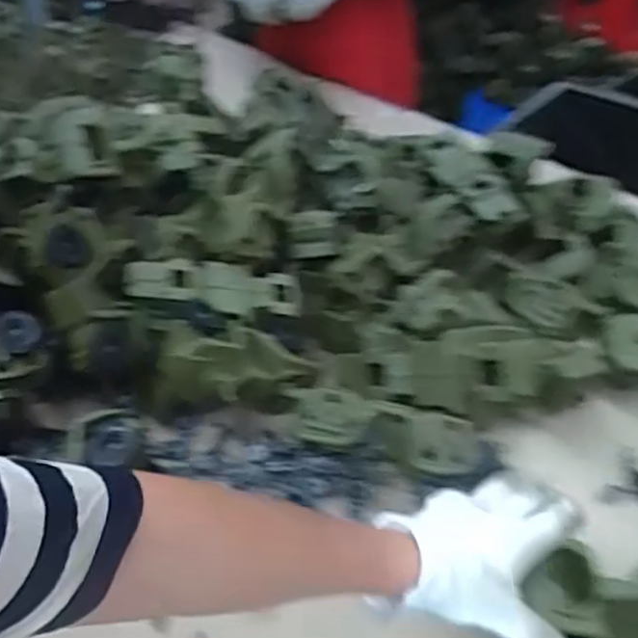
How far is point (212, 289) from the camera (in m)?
0.758
